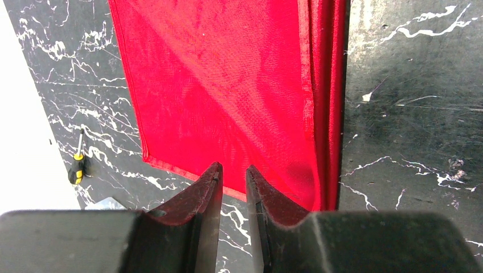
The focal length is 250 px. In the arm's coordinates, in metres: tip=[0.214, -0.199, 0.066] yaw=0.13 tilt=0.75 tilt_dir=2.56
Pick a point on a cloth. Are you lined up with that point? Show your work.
Cloth: pixel (233, 62)
Where the gripper would land if lowered straight down: (272, 139)
Error right in the picture ≈ -0.038 m
Error up in the picture ≈ 0.054 m
Picture right, in the arm's axes = (cos(yaw), sin(yaw)) = (cos(0.13), sin(0.13)) = (0.992, 0.130)
Picture up, in the arm's axes = (-sin(yaw), cos(yaw)) = (-0.130, 0.992)
Move = error right × picture right + error up × picture up = -0.038 × (0.992, 0.130) + 0.054 × (-0.130, 0.992) = (-0.045, 0.049) m
Goal = tip + move = (0.214, -0.199) + (-0.045, 0.049) = (0.169, -0.150) m
Distance to move = √((-0.045)² + 0.049²) = 0.067 m
Lined up (within 0.02 m)? 0.067 ≥ 0.02, so no
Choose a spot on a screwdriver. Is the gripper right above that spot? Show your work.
Screwdriver: pixel (76, 172)
Where the gripper would land if lowered straight down: (272, 139)
Error right in the picture ≈ -0.406 m
Error up in the picture ≈ -0.173 m
Picture right, in the arm's axes = (cos(yaw), sin(yaw)) = (cos(0.13), sin(0.13)) = (0.992, 0.130)
Picture up, in the arm's axes = (-sin(yaw), cos(yaw)) = (-0.130, 0.992)
Move = error right × picture right + error up × picture up = -0.406 × (0.992, 0.130) + (-0.173) × (-0.130, 0.992) = (-0.380, -0.224) m
Goal = tip + move = (0.214, -0.199) + (-0.380, -0.224) = (-0.166, -0.423) m
Distance to move = √((-0.380)² + (-0.224)²) = 0.441 m
Lined up (within 0.02 m)? 0.441 ≥ 0.02, so no
